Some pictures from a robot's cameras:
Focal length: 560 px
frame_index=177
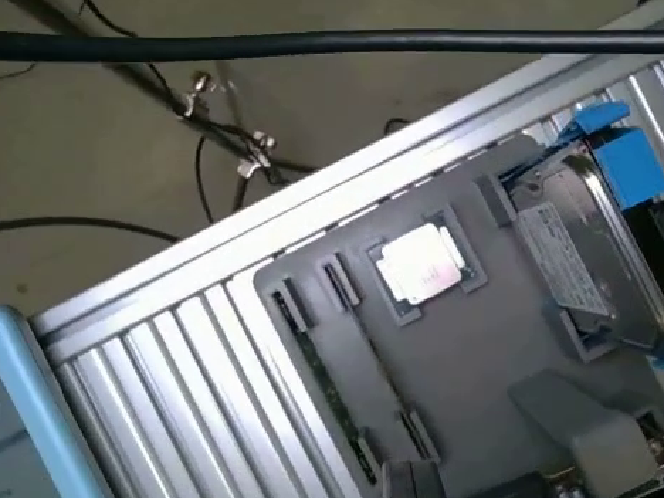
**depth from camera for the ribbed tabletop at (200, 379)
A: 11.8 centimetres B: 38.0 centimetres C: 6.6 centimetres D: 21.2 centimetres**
B: 38.0 centimetres

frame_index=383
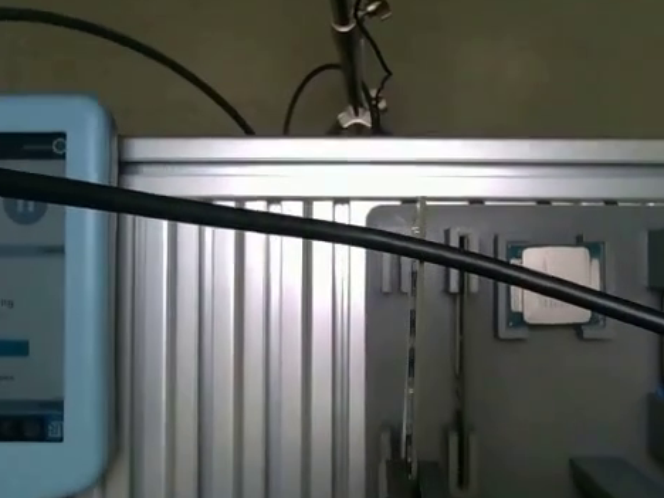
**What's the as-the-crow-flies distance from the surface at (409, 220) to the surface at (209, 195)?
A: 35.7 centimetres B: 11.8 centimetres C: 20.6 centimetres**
B: 11.8 centimetres

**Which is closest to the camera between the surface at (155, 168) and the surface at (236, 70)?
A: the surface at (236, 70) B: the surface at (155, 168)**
B: the surface at (155, 168)

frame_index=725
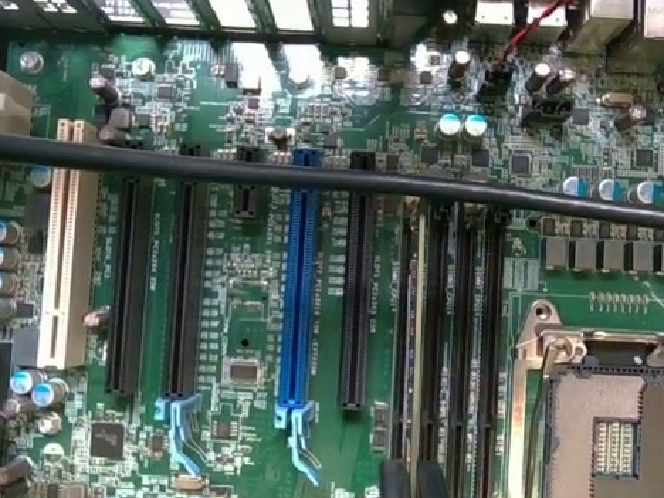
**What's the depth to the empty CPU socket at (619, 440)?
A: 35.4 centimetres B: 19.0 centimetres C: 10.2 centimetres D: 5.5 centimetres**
B: 19.0 centimetres

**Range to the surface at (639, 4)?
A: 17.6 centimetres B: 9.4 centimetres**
A: 17.6 centimetres

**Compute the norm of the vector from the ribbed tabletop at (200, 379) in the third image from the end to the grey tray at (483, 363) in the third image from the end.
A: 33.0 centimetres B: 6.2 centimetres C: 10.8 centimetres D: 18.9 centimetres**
D: 18.9 centimetres

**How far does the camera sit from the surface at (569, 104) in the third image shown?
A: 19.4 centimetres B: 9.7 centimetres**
A: 19.4 centimetres

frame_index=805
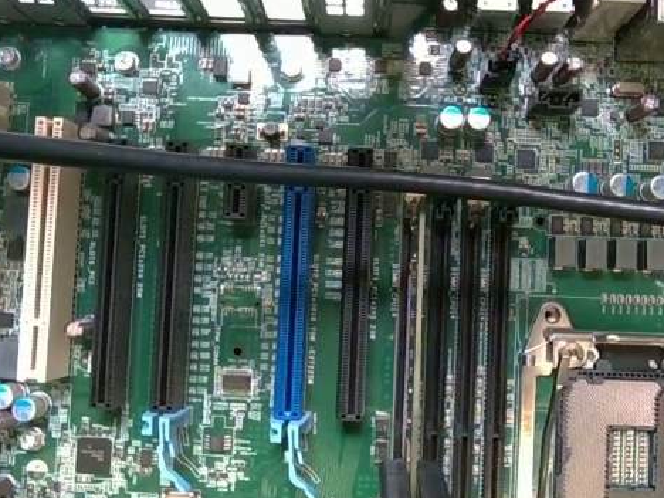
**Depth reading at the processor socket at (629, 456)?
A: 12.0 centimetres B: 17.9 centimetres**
B: 17.9 centimetres

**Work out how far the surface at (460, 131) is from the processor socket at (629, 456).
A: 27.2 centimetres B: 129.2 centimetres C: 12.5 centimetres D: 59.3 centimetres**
C: 12.5 centimetres

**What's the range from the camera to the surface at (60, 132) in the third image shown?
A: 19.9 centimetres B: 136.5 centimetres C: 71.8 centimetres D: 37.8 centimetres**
A: 19.9 centimetres

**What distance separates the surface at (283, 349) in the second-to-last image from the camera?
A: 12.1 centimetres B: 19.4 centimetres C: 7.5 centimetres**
B: 19.4 centimetres

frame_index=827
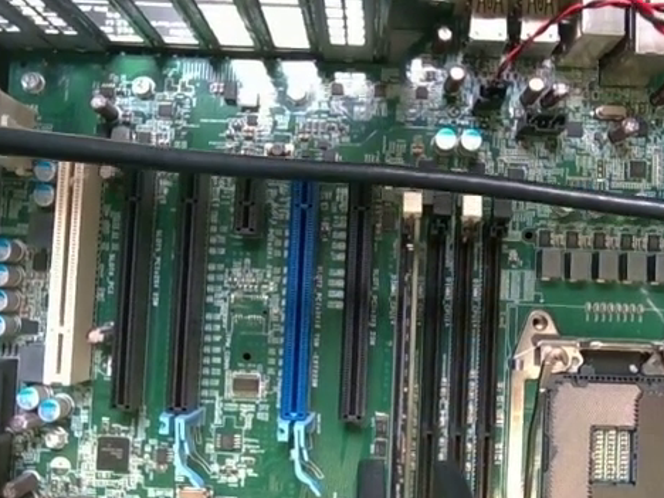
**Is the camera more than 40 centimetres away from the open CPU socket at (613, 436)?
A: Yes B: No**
B: No

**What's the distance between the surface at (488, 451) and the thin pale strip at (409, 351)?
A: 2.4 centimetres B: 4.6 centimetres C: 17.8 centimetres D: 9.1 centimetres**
B: 4.6 centimetres

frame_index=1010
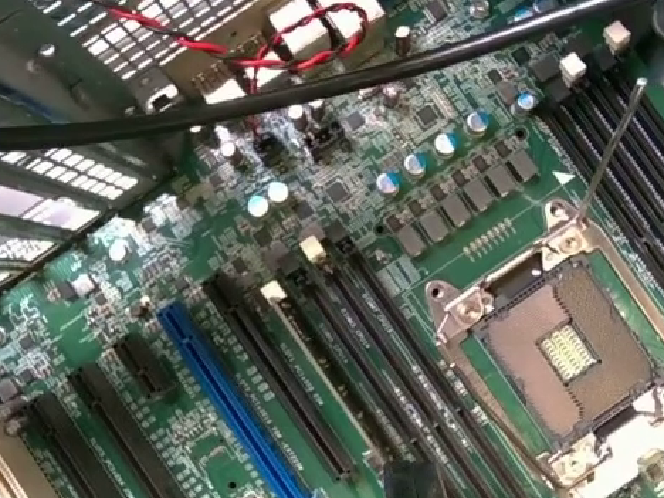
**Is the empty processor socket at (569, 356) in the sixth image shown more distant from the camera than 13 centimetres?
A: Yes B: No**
A: Yes

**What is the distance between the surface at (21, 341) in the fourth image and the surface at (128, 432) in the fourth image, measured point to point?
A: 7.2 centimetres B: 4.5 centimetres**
B: 4.5 centimetres

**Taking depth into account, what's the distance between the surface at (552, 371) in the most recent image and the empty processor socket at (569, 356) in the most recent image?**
0.9 centimetres

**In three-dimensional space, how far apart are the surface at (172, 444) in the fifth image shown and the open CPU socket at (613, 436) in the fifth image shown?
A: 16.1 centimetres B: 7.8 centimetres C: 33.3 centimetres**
A: 16.1 centimetres

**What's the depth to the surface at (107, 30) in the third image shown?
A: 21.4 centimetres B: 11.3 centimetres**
A: 21.4 centimetres

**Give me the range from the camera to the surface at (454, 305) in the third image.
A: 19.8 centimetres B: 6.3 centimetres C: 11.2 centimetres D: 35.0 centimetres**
A: 19.8 centimetres

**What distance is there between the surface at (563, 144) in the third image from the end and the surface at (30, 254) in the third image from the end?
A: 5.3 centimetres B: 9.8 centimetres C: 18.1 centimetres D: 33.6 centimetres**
C: 18.1 centimetres

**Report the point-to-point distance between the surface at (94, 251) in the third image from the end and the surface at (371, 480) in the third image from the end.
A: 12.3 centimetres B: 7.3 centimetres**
A: 12.3 centimetres

